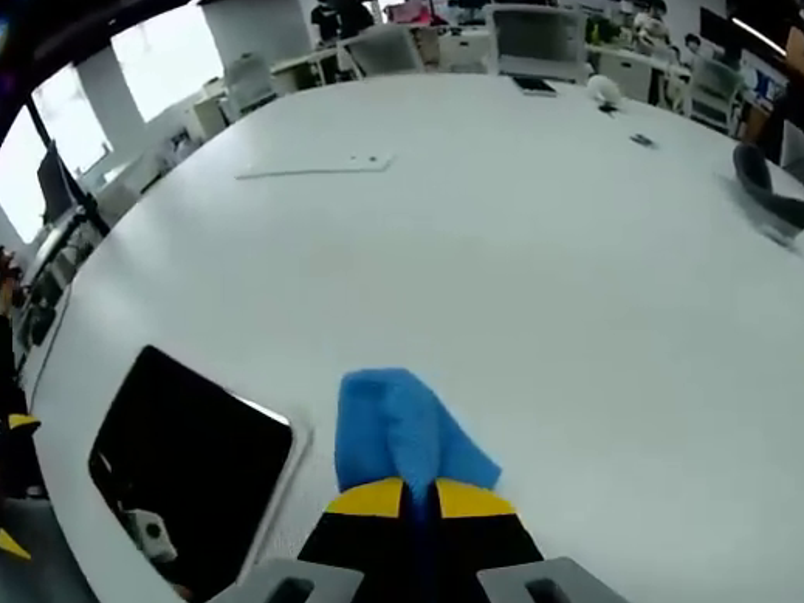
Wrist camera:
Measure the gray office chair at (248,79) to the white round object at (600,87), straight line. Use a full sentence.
A straight line from the gray office chair at (248,79) to the white round object at (600,87) would be 3.650 m long.
